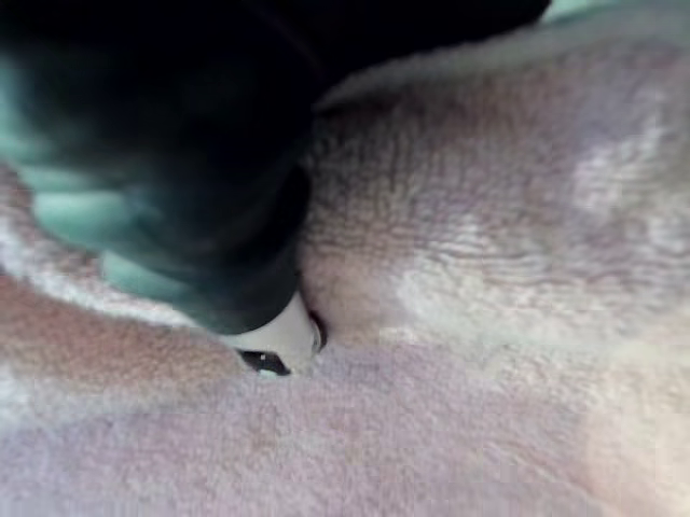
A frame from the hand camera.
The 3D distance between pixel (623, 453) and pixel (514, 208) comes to 8.6 centimetres.
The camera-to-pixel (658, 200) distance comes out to 7.2 centimetres.
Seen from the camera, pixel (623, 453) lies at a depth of 9.8 centimetres.
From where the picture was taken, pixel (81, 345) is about 9.7 centimetres away.
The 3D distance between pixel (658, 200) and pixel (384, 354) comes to 8.3 centimetres.
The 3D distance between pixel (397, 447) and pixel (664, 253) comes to 9.3 centimetres.
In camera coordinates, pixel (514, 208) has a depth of 8.0 centimetres.
